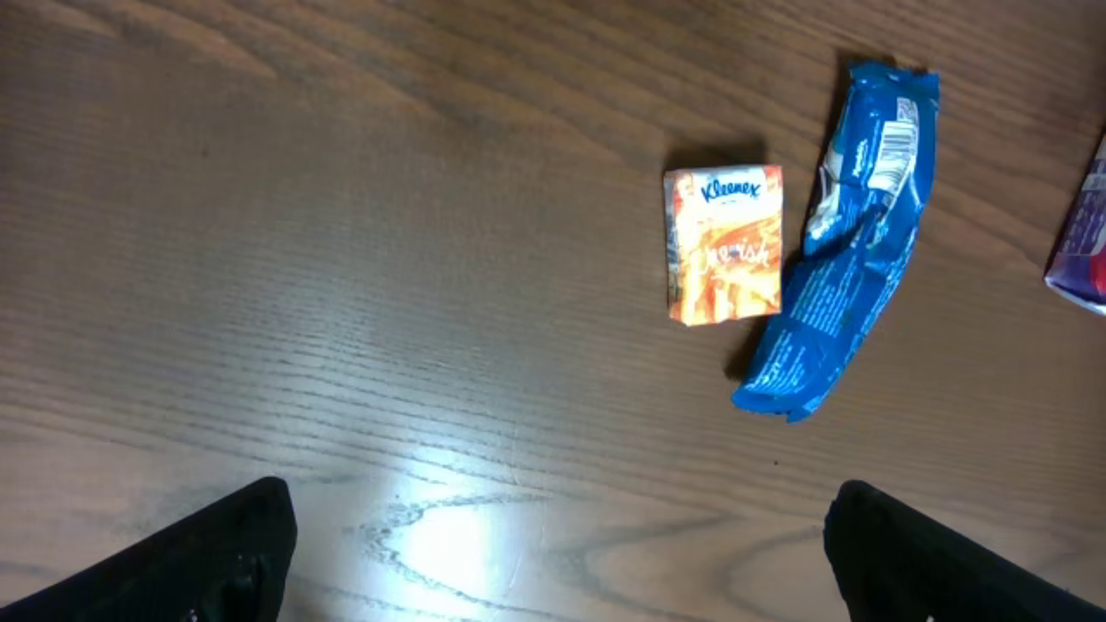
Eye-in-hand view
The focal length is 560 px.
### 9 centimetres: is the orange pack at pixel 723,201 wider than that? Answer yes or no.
No.

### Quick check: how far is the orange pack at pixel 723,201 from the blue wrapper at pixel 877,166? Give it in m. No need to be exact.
Approximately 0.08 metres.

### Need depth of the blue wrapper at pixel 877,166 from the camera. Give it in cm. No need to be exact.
Approximately 27 centimetres.

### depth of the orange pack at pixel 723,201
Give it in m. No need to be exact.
Approximately 0.26 metres.

